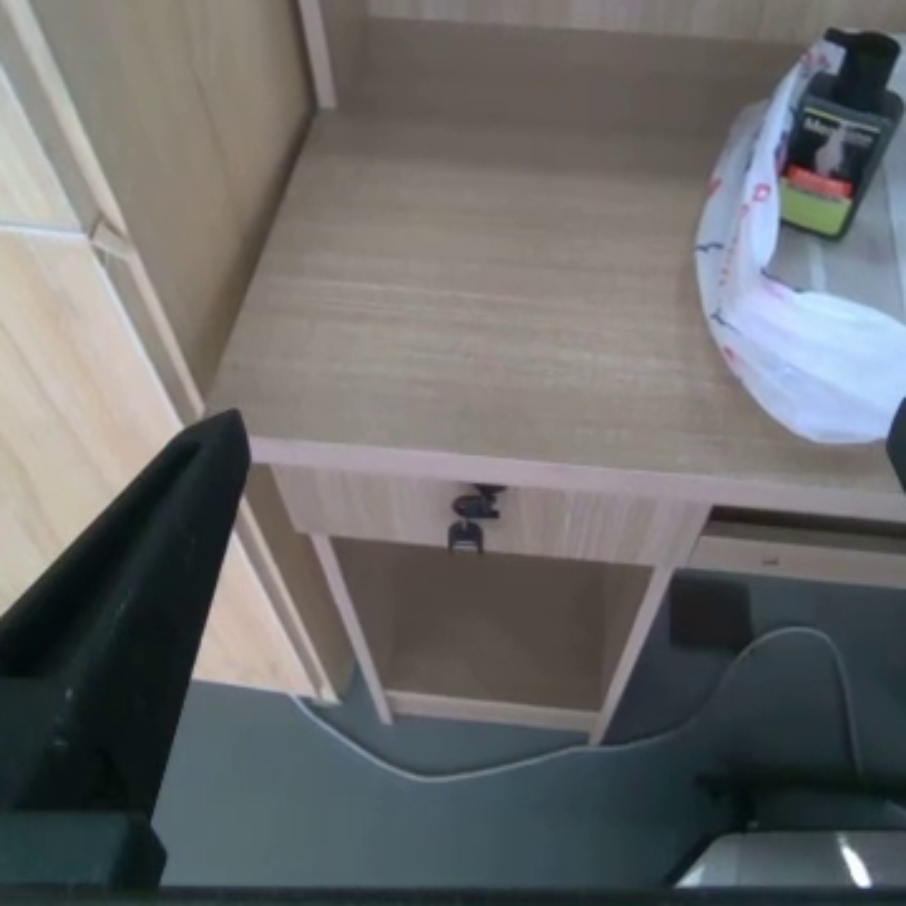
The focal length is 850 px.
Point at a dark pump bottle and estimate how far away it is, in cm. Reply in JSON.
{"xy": [849, 109], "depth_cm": 53.0}
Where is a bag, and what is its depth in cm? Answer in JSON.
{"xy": [854, 318], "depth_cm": 43.5}
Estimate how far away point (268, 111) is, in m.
0.613
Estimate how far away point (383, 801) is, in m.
1.080
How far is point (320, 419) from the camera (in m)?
0.511
